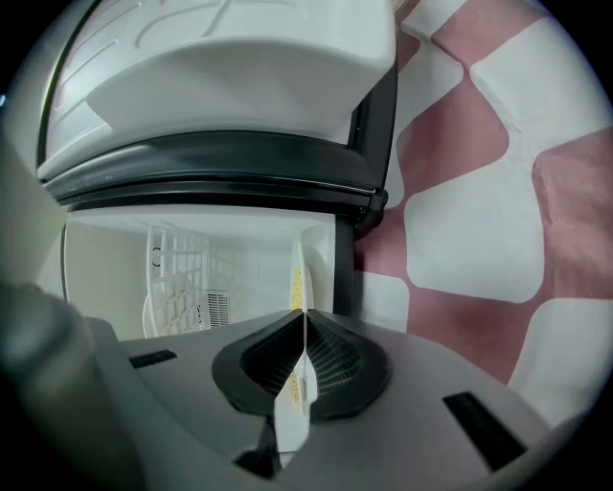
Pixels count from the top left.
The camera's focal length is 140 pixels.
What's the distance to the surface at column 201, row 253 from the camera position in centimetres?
27
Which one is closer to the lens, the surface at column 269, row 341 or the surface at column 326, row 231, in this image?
surface at column 269, row 341
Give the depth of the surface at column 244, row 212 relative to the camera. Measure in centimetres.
12
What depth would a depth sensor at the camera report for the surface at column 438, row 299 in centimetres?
8
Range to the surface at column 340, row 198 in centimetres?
10
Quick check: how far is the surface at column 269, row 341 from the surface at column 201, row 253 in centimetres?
30
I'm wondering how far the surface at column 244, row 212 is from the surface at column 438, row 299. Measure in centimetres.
17
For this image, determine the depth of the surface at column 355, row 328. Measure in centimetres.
8
